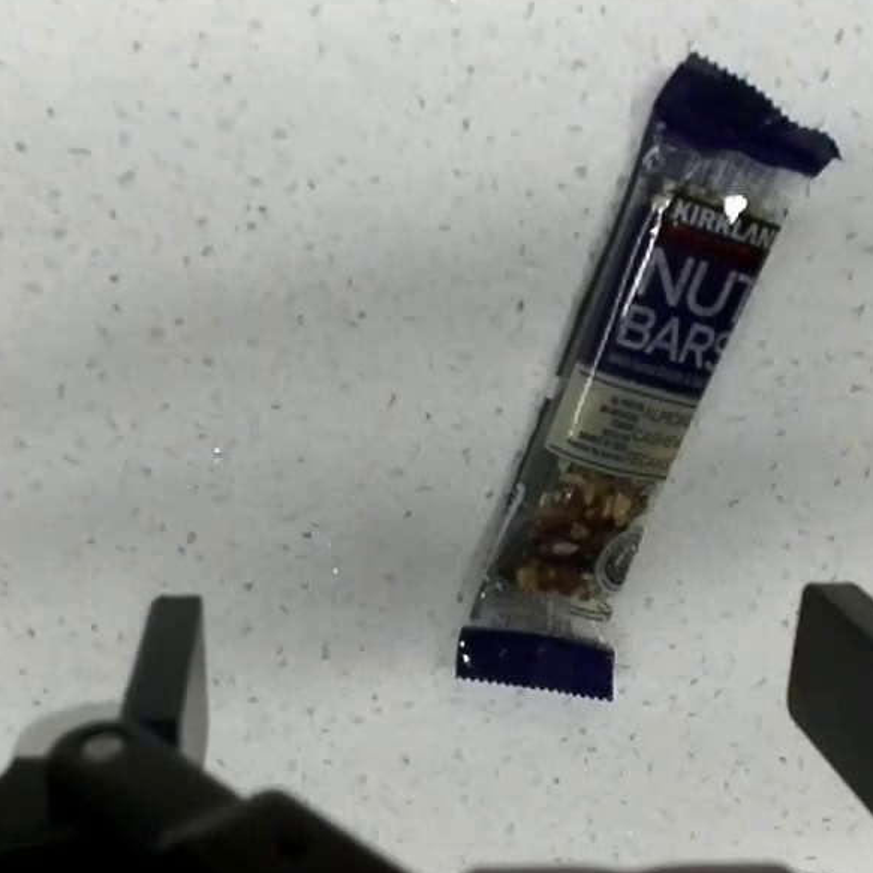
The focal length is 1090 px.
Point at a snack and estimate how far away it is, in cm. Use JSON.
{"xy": [732, 157], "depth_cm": 25.6}
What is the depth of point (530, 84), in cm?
25.8
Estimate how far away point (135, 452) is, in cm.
28.2
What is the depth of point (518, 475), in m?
0.30
